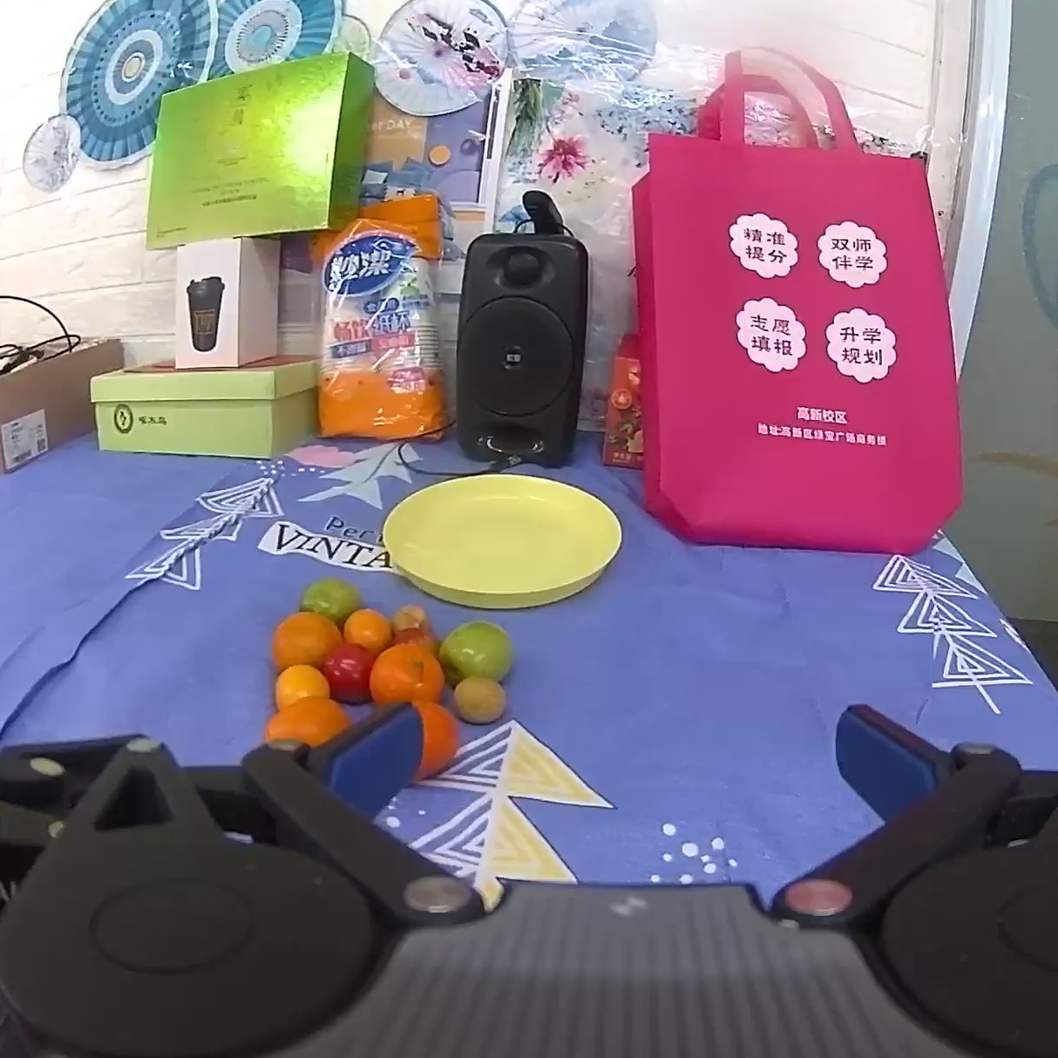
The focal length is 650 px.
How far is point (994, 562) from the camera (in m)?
0.836
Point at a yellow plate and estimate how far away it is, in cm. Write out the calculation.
Position in the image: (481, 539)
Endpoints: (383, 541), (620, 541)
Size in pixels = 620 - 383 = 237 px
Real size ≈ 18.1 cm
Depth = focal length × real size / size in pixels = 650 × 18.1 / 237 = 49.6 cm
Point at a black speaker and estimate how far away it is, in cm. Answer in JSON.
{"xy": [520, 354], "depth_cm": 60.0}
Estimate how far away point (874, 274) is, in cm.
56.2
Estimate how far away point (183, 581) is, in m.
0.399
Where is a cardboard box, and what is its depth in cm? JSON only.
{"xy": [263, 149], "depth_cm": 52.8}
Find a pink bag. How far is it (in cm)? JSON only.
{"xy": [801, 389], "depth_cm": 55.5}
